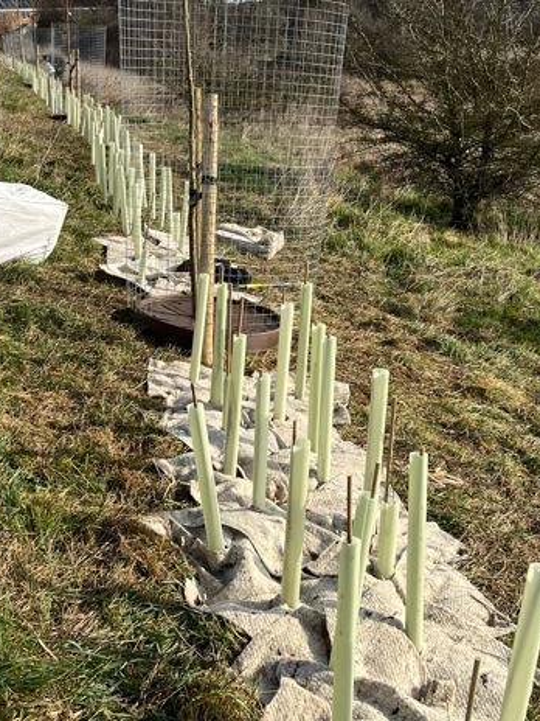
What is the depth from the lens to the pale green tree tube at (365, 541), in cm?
253.1
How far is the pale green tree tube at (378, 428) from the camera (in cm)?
304.3
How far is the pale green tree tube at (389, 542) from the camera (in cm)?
287.3
